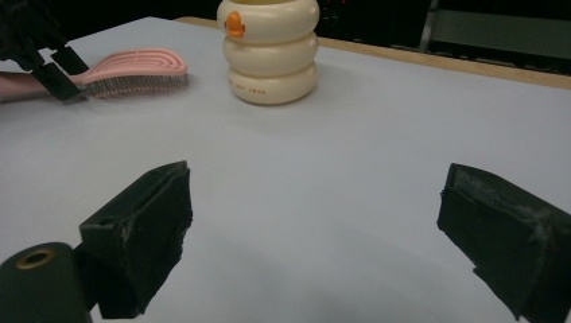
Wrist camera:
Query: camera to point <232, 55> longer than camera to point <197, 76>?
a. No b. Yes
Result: a
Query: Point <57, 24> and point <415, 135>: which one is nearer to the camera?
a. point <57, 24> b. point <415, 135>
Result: b
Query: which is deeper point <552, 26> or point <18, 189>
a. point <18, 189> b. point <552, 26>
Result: b
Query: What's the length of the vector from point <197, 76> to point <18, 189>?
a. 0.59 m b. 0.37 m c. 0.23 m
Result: c
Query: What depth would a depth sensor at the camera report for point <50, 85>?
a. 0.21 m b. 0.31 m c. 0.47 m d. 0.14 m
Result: b
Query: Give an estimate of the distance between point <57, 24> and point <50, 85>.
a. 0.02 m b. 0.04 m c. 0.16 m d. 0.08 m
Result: d
